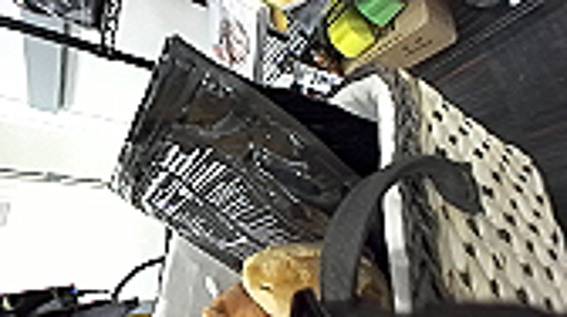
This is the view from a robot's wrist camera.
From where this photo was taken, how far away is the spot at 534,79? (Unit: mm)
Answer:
~414 millimeters
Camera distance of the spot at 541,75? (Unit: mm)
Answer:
~406 millimeters
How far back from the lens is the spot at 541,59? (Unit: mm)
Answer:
~408 millimeters
